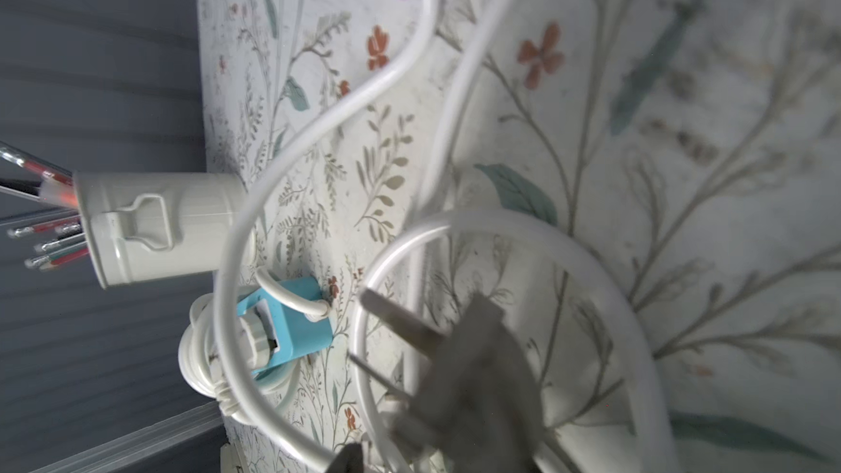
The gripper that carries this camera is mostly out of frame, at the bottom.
how much distance between gripper fingers and the blue power block 0.143 m.
